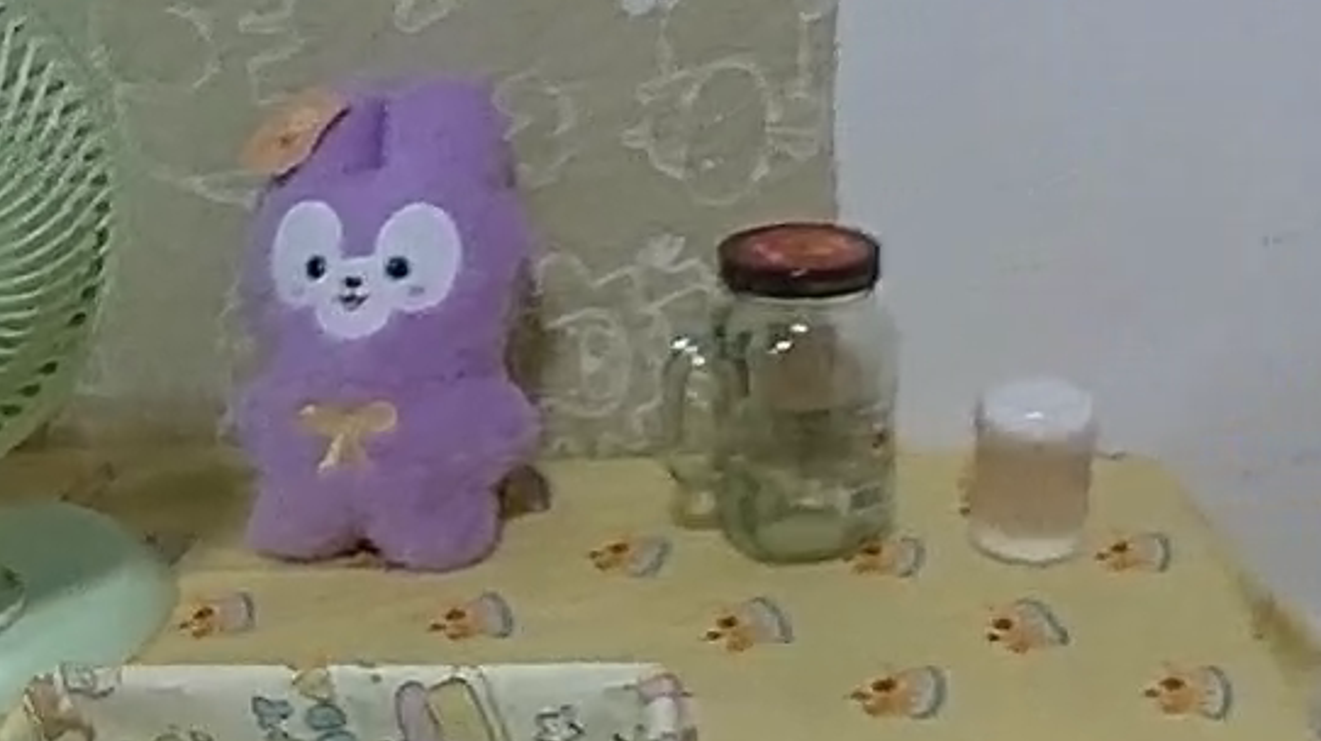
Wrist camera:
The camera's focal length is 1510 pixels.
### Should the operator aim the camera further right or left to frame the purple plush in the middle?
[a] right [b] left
b

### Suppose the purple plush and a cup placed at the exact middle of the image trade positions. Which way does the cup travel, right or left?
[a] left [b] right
a

